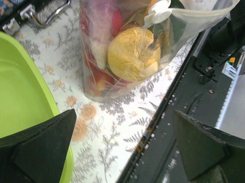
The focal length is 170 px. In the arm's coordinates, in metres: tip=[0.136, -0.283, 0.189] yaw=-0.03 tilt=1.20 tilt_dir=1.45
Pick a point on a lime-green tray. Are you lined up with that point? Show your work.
Lime-green tray: pixel (0, 84)
Going straight down, the gripper lands at: (105, 131)
Gap right in the picture ≈ -0.193 m
Gap up in the picture ≈ 0.080 m
Picture right, in the arm's axes = (cos(yaw), sin(yaw)) = (cos(-0.03), sin(-0.03)) = (1.000, -0.030)
Picture up, in the arm's axes = (-sin(yaw), cos(yaw)) = (0.030, 1.000)
Move = gap right · picture right + gap up · picture up = -0.193 · (1.000, -0.030) + 0.080 · (0.030, 1.000) = (-0.191, 0.086) m
New position = tip + move = (0.136, -0.283) + (-0.191, 0.086) = (-0.055, -0.197) m
Length of the move = √((-0.191)² + 0.086²) = 0.209 m
Lined up (within 0.02 m)? 0.209 ≥ 0.02, so no
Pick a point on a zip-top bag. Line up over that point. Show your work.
Zip-top bag: pixel (200, 17)
Going straight down, the gripper lands at: (105, 131)
Gap right in the picture ≈ 0.055 m
Gap up in the picture ≈ 0.075 m
Picture right, in the arm's axes = (cos(yaw), sin(yaw)) = (cos(-0.03), sin(-0.03)) = (1.000, -0.030)
Picture up, in the arm's axes = (-sin(yaw), cos(yaw)) = (0.030, 1.000)
Move = gap right · picture right + gap up · picture up = 0.055 · (1.000, -0.030) + 0.075 · (0.030, 1.000) = (0.057, 0.073) m
New position = tip + move = (0.136, -0.283) + (0.057, 0.073) = (0.193, -0.210) m
Length of the move = √(0.057² + 0.073²) = 0.093 m
Lined up before moving (within 0.02 m)? 0.093 ≥ 0.02, so no
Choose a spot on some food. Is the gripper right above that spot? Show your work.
Food: pixel (130, 53)
Going straight down, the gripper lands at: (105, 131)
Gap right in the picture ≈ 0.012 m
Gap up in the picture ≈ 0.075 m
Picture right, in the arm's axes = (cos(yaw), sin(yaw)) = (cos(-0.03), sin(-0.03)) = (1.000, -0.030)
Picture up, in the arm's axes = (-sin(yaw), cos(yaw)) = (0.030, 1.000)
Move = gap right · picture right + gap up · picture up = 0.012 · (1.000, -0.030) + 0.075 · (0.030, 1.000) = (0.014, 0.075) m
New position = tip + move = (0.136, -0.283) + (0.014, 0.075) = (0.150, -0.208) m
Length of the move = √(0.014² + 0.075²) = 0.076 m
Lined up (within 0.02 m)? 0.076 ≥ 0.02, so no
